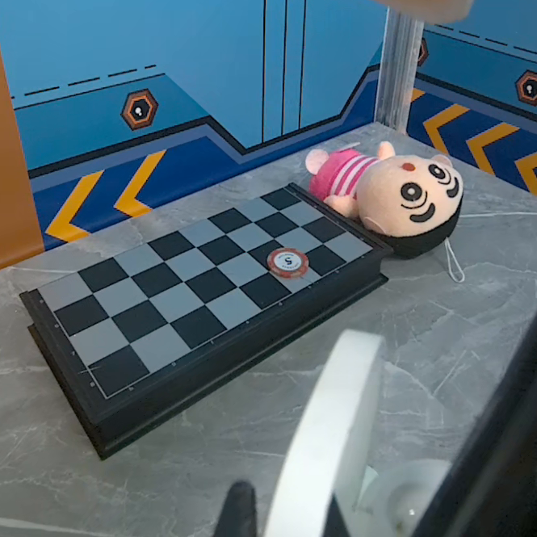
If this photo were printed on thin paper and viewed from the back against a light, which side would the chessboard near (151, 326) be on, left or right? right
Taking min over x of the image's centre point and the chessboard near (151, 326), which would be picked, the centre or the object? the object
